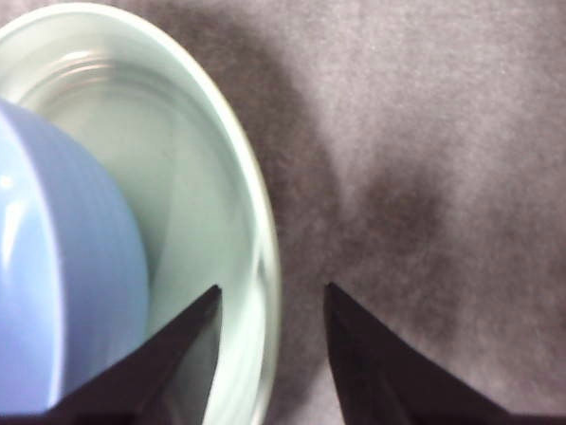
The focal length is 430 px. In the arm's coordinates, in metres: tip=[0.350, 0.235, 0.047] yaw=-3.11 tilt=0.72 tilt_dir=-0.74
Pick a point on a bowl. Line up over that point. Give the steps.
Bowl: pixel (27, 255)
Where the gripper would land: (274, 298)
Error right in the image ≈ -0.106 m
Error up in the image ≈ 0.010 m
Image right, in the arm's axes = (cos(yaw), sin(yaw)) = (cos(-3.11), sin(-3.11)) = (-1.000, -0.032)
Image up, in the arm's axes = (-sin(yaw), cos(yaw)) = (0.032, -1.000)
Move = error right × image right + error up × image up = -0.106 × (-1.000, -0.032) + 0.010 × (0.032, -1.000) = (0.106, -0.007) m
New position = tip + move = (0.350, 0.235) + (0.106, -0.007) = (0.456, 0.228) m
Distance to move = √(0.106² + (-0.007)²) = 0.106 m
Lined up already (within 0.02 m)? 0.106 ≥ 0.02, so no
